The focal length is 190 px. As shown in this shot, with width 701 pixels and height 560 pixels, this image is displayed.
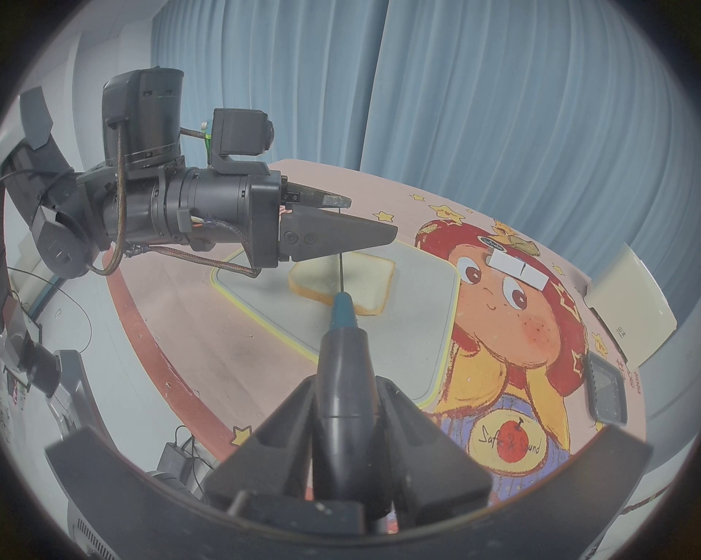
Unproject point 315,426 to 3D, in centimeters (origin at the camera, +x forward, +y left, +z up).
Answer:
(6.1, 1.4, -5.7)

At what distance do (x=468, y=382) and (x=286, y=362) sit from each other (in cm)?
15.9

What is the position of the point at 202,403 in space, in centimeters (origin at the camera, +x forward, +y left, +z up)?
(10.5, 11.3, -9.4)

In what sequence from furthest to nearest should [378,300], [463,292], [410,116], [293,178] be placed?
[410,116], [293,178], [463,292], [378,300]

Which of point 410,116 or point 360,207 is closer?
point 360,207

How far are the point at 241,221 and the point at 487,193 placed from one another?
1.032 meters

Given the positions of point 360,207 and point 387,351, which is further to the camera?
point 360,207

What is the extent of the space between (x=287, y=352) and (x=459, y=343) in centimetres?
16.1

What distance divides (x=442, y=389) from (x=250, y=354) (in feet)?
0.532

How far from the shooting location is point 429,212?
365mm

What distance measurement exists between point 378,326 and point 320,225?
0.361 feet

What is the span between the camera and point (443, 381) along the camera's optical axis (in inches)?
5.52

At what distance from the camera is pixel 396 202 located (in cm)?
37.5

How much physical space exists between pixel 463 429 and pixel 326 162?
1.196m

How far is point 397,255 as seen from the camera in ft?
0.803

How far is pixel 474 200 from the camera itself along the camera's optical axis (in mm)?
790

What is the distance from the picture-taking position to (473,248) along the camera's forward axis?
292mm

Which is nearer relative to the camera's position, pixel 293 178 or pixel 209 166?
pixel 209 166

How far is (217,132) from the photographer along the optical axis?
83 mm

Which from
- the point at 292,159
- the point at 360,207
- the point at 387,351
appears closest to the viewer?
the point at 387,351

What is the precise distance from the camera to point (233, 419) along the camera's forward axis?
10.3cm

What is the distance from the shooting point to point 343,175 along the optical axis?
46.3cm

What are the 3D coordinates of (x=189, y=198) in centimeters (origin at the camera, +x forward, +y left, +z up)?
(9.0, 10.1, 5.1)
